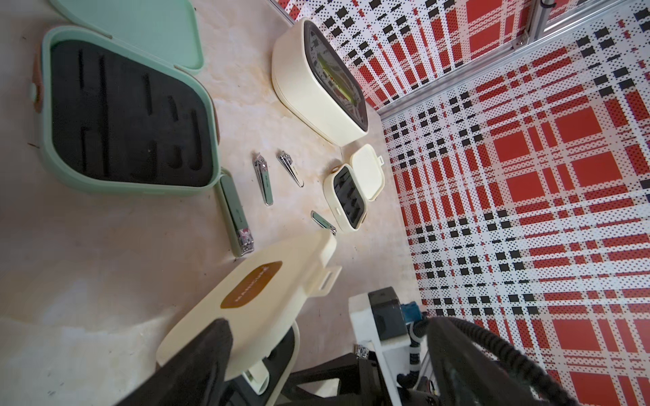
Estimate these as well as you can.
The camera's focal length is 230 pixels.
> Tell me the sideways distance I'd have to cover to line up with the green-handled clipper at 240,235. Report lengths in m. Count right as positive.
-0.085
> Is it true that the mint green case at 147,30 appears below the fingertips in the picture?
no
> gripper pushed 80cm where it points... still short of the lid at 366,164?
no
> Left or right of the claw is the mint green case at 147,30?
left
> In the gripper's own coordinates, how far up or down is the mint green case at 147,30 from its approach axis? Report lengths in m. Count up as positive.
0.124
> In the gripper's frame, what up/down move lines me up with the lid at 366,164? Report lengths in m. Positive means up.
-0.076
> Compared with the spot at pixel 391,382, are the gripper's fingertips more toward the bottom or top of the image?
top
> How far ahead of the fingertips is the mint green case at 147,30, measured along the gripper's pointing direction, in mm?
183
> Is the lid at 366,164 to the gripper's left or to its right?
right
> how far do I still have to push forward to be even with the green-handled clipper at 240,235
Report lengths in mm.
124
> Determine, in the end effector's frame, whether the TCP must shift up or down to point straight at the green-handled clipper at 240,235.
down
